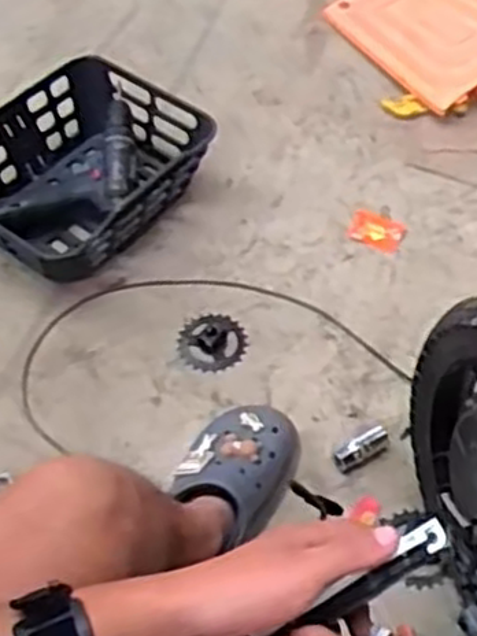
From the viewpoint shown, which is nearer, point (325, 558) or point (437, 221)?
point (325, 558)

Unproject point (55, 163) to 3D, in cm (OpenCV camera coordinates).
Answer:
(-26.6, -22.6, 130.7)

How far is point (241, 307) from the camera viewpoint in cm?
117.9

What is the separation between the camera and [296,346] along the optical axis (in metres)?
1.141

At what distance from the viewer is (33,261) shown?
114.1 cm

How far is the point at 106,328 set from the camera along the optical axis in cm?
116.4

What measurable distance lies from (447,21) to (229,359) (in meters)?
0.736

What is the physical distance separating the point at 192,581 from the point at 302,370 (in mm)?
653

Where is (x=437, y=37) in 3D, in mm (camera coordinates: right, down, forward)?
(331, -465, 1442)

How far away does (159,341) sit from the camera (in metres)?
1.142

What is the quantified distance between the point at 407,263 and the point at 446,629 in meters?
0.486

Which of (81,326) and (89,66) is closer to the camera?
(81,326)

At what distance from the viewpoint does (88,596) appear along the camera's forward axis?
0.473 metres

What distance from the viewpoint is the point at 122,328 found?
3.818 ft

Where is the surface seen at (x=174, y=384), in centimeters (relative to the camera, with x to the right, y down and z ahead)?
(-7.7, 8.1, 110.1)

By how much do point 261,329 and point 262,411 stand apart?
0.157 meters

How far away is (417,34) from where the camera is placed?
1.457m

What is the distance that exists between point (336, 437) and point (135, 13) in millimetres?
874

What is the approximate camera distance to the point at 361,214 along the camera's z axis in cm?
125.8

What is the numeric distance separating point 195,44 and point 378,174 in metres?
0.405

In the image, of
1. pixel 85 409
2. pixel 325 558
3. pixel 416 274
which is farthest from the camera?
pixel 416 274

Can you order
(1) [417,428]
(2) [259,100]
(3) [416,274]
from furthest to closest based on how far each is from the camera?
(2) [259,100] > (3) [416,274] > (1) [417,428]

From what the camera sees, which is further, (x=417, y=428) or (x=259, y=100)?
(x=259, y=100)
